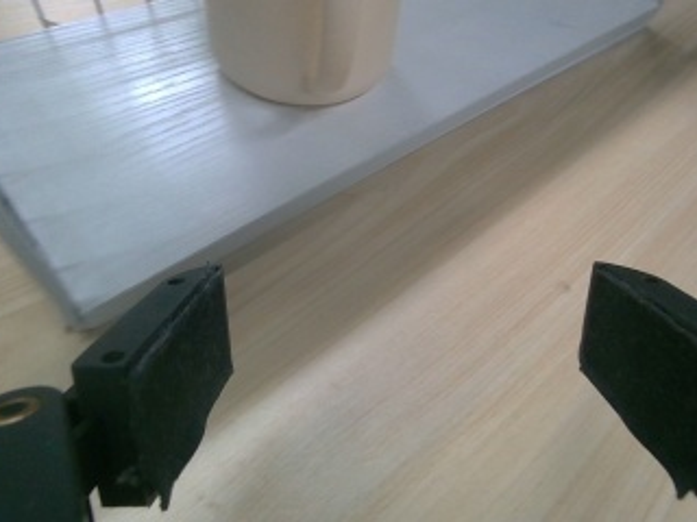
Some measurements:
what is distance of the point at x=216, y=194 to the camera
Approx. 17.4 cm.
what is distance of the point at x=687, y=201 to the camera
Approx. 22.5 cm.
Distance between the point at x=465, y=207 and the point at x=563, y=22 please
Approx. 16.6 cm.
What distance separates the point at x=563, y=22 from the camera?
Approx. 28.4 cm.
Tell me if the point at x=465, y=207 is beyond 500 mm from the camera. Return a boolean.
False
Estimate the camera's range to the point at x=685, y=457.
Approx. 6.8 cm.
